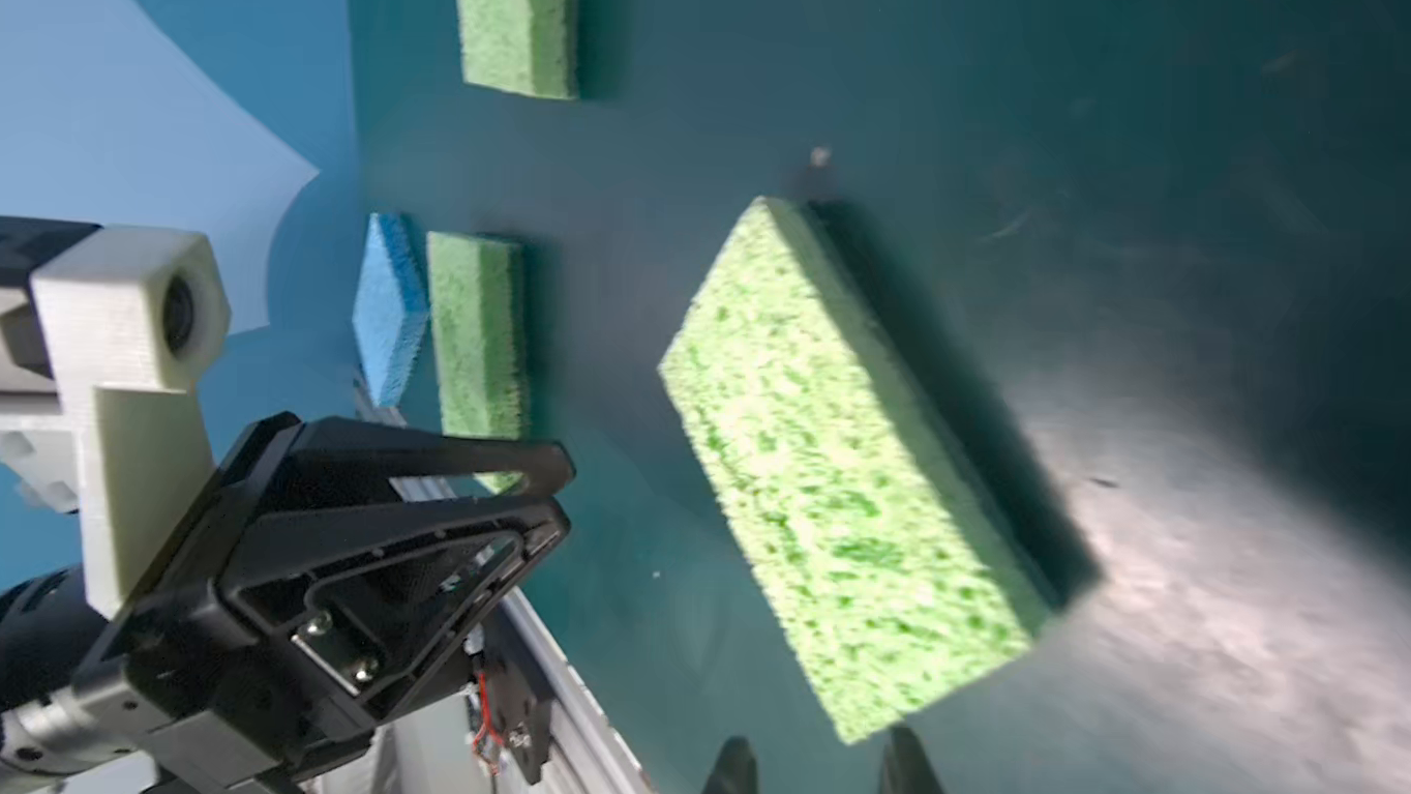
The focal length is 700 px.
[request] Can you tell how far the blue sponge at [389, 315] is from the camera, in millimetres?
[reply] Around 461 millimetres.
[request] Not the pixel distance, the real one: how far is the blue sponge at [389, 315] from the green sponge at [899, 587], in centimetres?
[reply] Around 43.3 centimetres.
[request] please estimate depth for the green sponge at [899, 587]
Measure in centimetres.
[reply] Around 15.8 centimetres.
